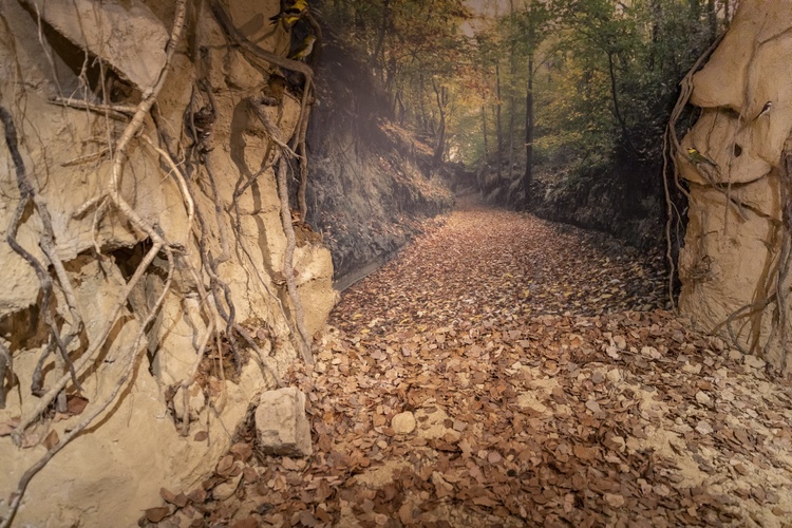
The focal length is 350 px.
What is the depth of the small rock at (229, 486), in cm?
250.2
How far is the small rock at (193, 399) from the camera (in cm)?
279.1
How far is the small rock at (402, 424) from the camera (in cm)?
309.0
